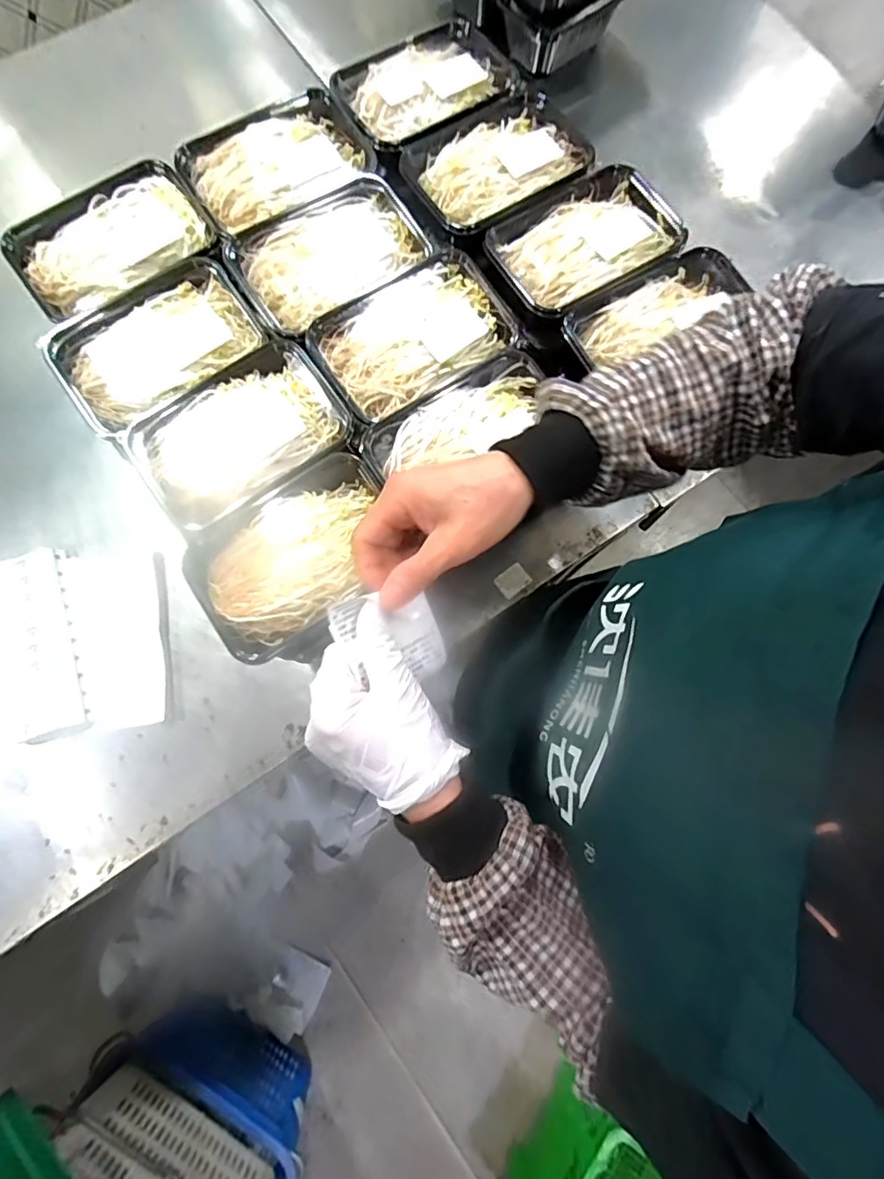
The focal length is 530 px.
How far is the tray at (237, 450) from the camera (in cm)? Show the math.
Opposite edges: (151, 489), (320, 383)
Physical span ≈ 18.2 cm
Span in pixels = √((320 − 151)² + (489 − 383)²) = 199 px
Depth = focal length × physical span ÷ span in pixels = 530 × 18.2 ÷ 199 = 48.5 cm
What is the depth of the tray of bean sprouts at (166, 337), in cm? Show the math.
Opposite edges: (67, 393), (234, 290)
Physical span ≈ 18.5 cm
Span in pixels = √((234 − 67)² + (393 − 290)²) = 196 px
Depth = focal length × physical span ÷ span in pixels = 530 × 18.5 ÷ 196 = 50.0 cm
